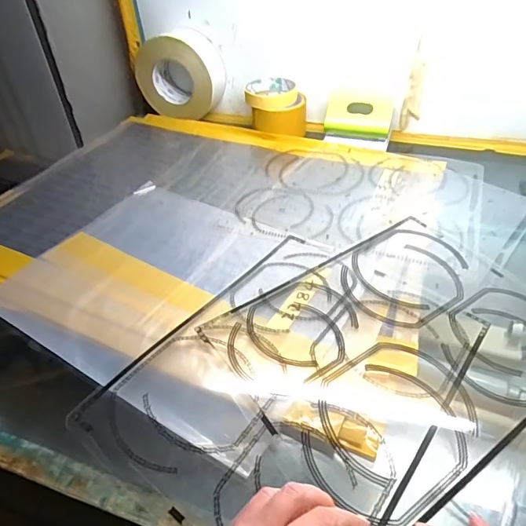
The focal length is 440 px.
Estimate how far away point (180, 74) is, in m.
0.71
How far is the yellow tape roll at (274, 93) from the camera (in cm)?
72.0
